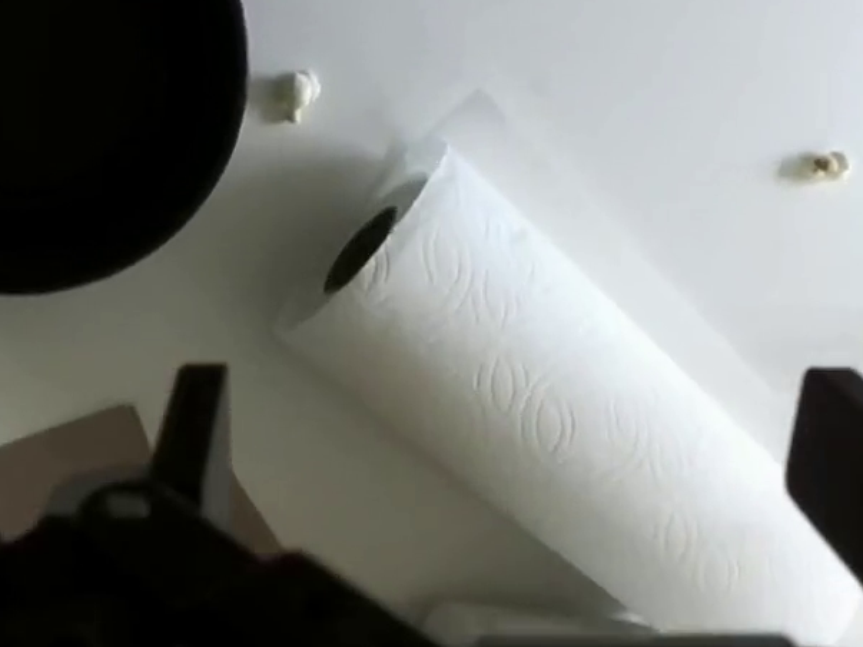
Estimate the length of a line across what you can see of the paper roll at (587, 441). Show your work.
Physical size: about 9.9 cm
Edges: (520, 524), (662, 351)
Apparent size = sqrt((662 - 520)^2 + (524 - 351)^2) = 224 px
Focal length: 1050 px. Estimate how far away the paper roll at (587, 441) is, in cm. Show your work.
Depth = focal length * physical size / apparent size = 1050 * 9.9 / 224 = 46.4 cm
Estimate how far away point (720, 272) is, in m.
0.545
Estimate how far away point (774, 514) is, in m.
0.469
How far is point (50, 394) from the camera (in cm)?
47.6
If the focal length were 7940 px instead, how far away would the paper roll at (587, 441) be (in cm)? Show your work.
Depth = focal length * physical size / apparent size = 7940 * 9.9 / 224 = 350.9 cm
